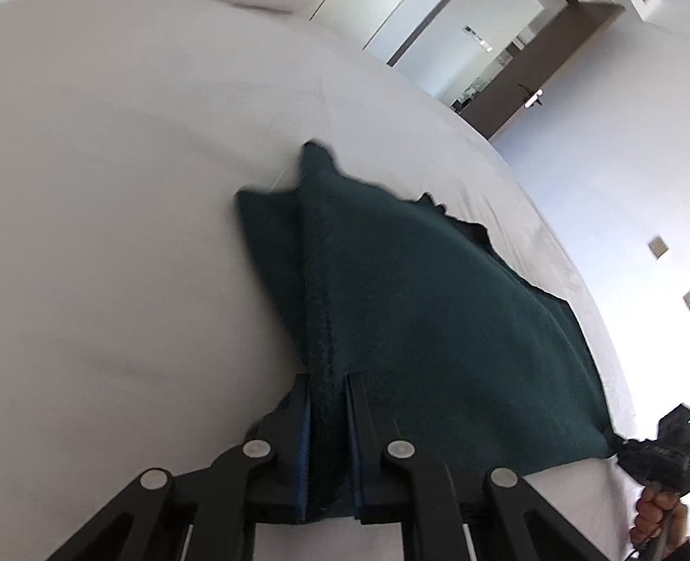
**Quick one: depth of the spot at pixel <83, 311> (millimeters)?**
106 millimeters

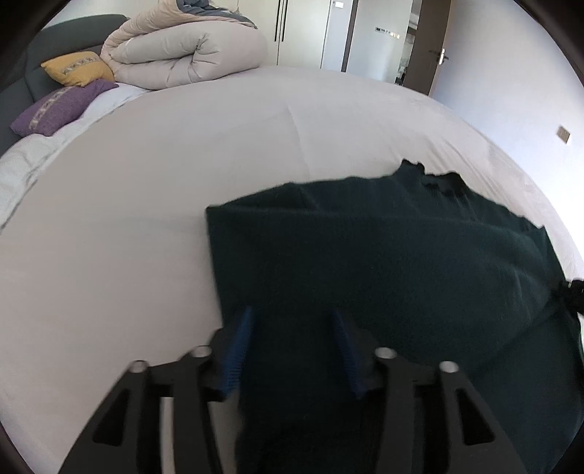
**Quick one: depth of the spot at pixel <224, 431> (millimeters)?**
85 millimeters

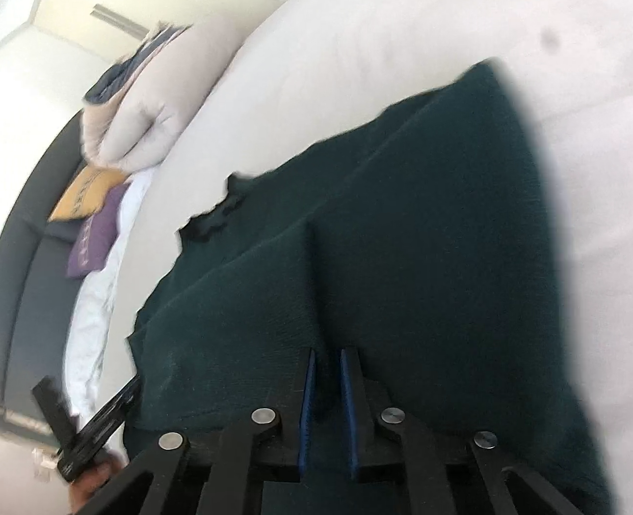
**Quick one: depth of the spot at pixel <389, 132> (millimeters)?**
166 millimeters

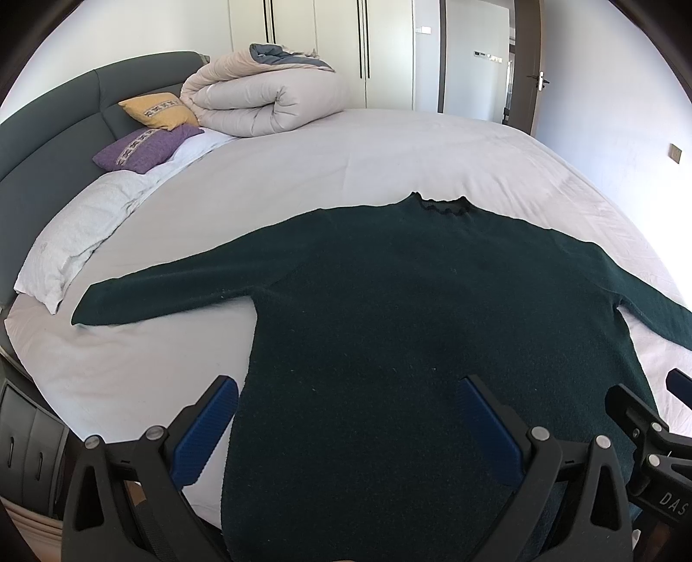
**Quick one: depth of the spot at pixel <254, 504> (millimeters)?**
146 millimeters

